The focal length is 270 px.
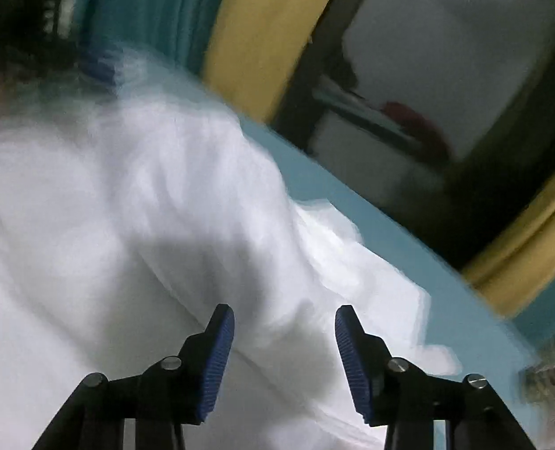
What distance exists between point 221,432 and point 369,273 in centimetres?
23.2

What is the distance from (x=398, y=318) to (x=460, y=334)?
145 mm

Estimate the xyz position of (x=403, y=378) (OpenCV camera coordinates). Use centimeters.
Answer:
(3.6, 4.4, 6.4)

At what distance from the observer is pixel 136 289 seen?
200 millimetres

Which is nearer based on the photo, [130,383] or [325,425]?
[130,383]

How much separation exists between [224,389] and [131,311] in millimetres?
93

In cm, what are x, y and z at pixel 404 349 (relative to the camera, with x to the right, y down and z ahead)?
(13.5, 13.0, 24.7)

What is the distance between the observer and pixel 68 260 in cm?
18.9

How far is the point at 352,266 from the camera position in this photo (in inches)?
11.71

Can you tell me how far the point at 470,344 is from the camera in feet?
1.017

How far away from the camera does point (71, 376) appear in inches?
4.96

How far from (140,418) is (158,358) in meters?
0.140

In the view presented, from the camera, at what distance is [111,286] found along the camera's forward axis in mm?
191

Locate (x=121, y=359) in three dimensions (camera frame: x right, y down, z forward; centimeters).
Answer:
(-11.2, 9.3, 15.5)

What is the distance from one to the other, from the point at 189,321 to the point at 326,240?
173 mm

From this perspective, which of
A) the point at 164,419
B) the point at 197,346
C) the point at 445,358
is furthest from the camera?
the point at 445,358

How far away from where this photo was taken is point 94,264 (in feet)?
0.652

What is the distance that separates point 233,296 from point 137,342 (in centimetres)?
8.3

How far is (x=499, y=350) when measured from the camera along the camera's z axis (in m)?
0.320

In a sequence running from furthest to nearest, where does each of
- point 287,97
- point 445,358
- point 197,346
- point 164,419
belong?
point 287,97 > point 445,358 > point 197,346 > point 164,419

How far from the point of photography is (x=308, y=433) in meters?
0.165

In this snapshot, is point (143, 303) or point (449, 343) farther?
point (449, 343)
